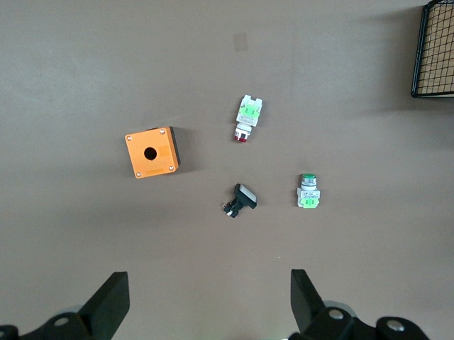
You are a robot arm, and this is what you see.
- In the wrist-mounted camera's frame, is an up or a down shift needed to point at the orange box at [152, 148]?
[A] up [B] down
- [A]
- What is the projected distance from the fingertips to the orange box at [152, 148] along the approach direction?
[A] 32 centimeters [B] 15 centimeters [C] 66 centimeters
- [A]
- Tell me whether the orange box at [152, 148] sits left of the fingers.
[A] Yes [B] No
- [A]
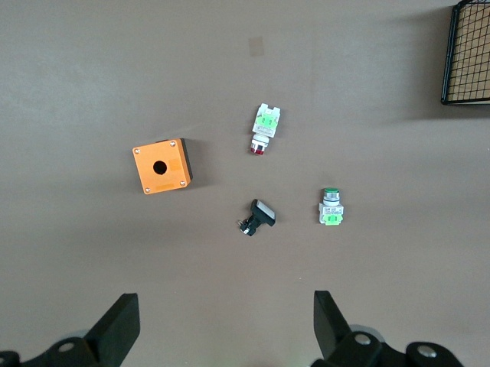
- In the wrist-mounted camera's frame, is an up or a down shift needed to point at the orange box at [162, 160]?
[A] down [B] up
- [B]
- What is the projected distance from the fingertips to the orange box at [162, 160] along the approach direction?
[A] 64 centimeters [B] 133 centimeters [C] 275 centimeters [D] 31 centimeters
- [D]
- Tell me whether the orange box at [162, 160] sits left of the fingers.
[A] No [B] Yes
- [B]
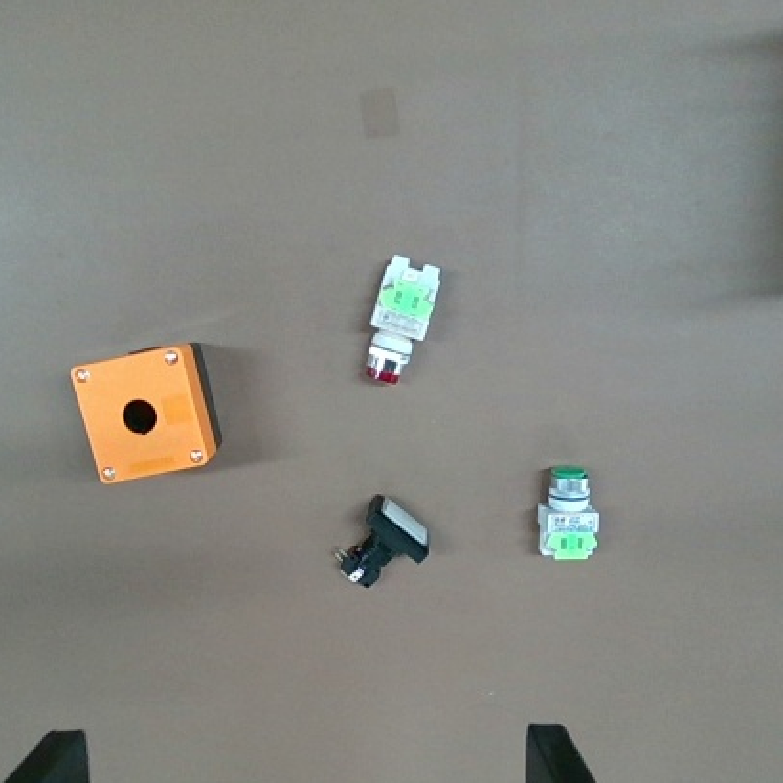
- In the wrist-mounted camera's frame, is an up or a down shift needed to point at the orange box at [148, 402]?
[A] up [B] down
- [A]
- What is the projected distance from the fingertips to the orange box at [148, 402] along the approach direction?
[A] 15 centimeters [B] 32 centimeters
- [B]
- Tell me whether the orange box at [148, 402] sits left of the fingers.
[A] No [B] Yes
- [B]
